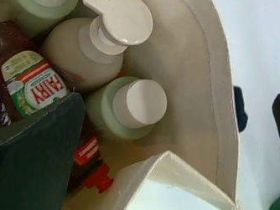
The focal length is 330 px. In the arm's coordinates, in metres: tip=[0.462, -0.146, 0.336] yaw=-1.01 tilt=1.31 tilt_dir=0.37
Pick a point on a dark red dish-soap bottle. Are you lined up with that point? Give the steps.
Dark red dish-soap bottle: at (4, 79)
Spot straight below the gripper: (26, 156)
Gap right in the image ≈ -0.051 m
Gap up in the image ≈ 0.056 m
Image right, in the arm's axes = (cos(yaw), sin(yaw)) = (cos(-1.01), sin(-1.01)) = (0.532, -0.847)
Image up, in the arm's axes = (-sin(yaw), cos(yaw)) = (0.847, 0.532)
Move = gap right × image right + gap up × image up = -0.051 × (0.532, -0.847) + 0.056 × (0.847, 0.532) = (0.020, 0.073) m
Goal = tip + move = (0.462, -0.146) + (0.020, 0.073) = (0.482, -0.073) m
Length of the move = √(0.020² + 0.073²) = 0.076 m
Lined up (within 0.02 m)? 0.076 ≥ 0.02, so no
